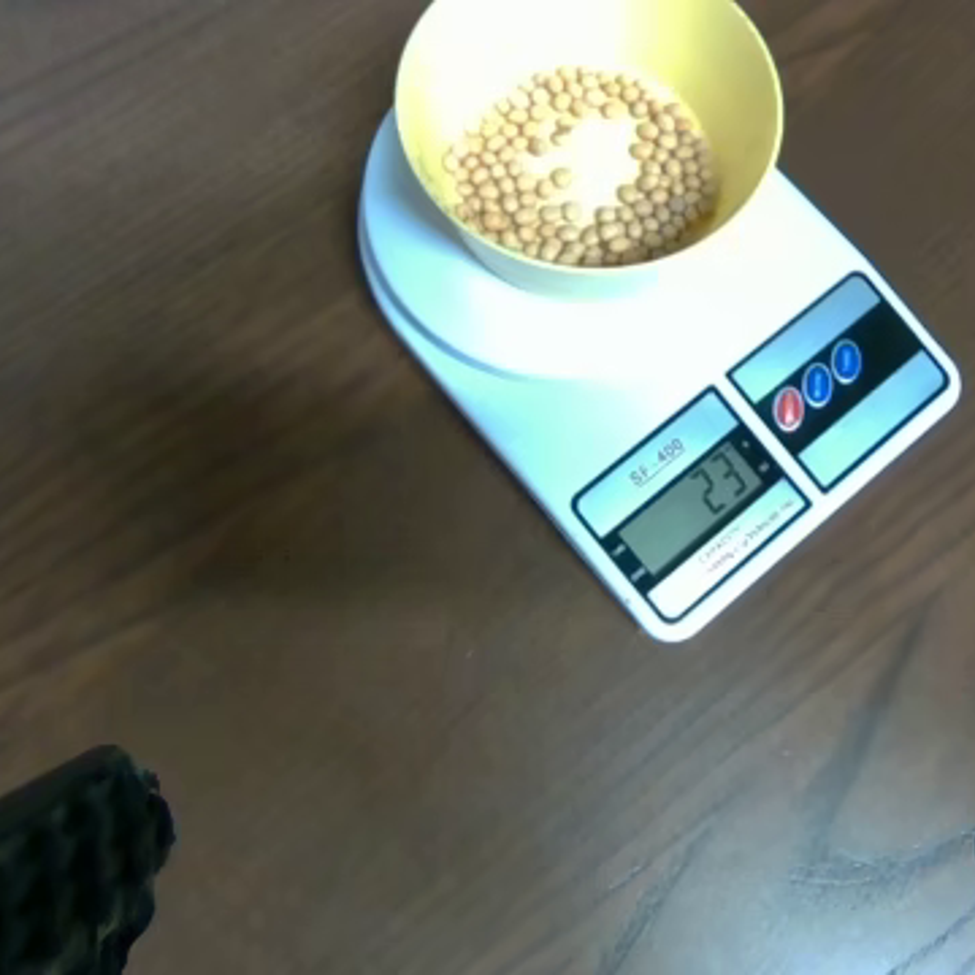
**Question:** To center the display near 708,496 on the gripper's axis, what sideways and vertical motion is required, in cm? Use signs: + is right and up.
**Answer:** [+4.5, -6.5]

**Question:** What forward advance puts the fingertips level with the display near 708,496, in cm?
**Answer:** 20.2

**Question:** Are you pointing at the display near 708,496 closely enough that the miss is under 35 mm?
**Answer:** No.

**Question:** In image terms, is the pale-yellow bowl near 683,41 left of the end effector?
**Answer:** No.

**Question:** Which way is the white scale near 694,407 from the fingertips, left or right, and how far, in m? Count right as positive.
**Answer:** +0.041

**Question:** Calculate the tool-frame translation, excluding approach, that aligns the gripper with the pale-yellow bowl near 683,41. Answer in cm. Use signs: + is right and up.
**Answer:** [+3.6, +7.7]

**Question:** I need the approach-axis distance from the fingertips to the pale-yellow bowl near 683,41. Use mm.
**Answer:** 265

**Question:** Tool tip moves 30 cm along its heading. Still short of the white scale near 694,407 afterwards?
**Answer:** No.

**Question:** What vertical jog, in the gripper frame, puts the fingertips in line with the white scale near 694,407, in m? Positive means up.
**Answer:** -0.039

